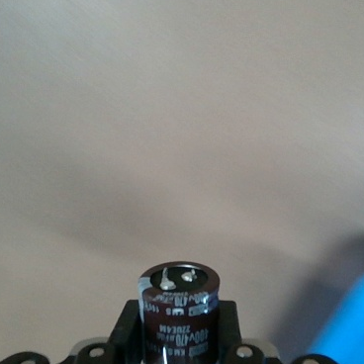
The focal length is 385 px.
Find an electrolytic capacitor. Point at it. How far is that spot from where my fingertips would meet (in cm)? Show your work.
Where the fingertips would meet: pixel (180, 335), depth ≈ 16.4 cm
Electrolytic capacitor: pixel (177, 330), depth ≈ 12.9 cm
Ahead = object depth − fingertip depth = 12.9 − 16.4 = -3.5 cm
Right of the fingertips ≈ 0.1 cm
Down from the fingertips ≈ -1.5 cm
Total distance = √(ahead² + right² + down²) = √((-3.5)² + 0.1² + (-1.5)²) = 3.8 cm
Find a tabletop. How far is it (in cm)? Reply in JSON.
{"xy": [181, 99], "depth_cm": 22.8}
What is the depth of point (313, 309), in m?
0.253
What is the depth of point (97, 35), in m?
0.222
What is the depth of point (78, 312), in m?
0.263
